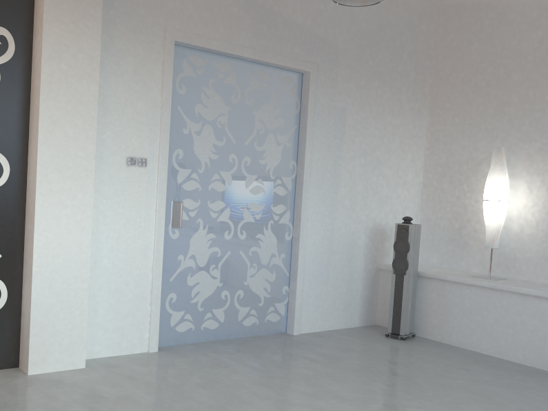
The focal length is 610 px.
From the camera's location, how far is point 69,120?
4.13 m

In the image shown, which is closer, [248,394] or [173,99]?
[248,394]

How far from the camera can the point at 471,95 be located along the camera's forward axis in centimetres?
644

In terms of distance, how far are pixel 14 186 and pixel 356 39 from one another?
3.57 metres

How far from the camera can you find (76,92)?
415 centimetres

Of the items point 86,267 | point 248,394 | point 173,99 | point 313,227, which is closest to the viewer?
point 248,394

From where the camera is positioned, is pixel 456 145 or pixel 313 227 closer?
pixel 313 227

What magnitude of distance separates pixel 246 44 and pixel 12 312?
286 centimetres

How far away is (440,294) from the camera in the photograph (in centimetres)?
592

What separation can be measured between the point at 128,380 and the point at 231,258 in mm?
1622

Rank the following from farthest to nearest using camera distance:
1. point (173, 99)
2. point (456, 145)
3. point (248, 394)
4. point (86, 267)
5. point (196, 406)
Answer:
1. point (456, 145)
2. point (173, 99)
3. point (86, 267)
4. point (248, 394)
5. point (196, 406)

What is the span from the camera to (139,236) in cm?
472

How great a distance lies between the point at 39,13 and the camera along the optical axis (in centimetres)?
406

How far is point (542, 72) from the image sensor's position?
19.2ft

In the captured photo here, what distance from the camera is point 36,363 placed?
406 cm

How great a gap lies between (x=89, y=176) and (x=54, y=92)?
1.99 feet

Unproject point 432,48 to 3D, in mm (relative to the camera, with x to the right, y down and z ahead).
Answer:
(1744, -1725, 6847)

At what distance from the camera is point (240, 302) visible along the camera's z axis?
5.48 meters

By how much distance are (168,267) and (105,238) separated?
0.66 m

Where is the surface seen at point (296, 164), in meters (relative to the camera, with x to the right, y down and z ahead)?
(0.21, -0.39, 5.82)

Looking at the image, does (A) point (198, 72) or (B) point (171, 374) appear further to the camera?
(A) point (198, 72)

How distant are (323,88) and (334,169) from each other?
0.78 meters

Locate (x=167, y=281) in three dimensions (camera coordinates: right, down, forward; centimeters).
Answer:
(-88, 63, 500)
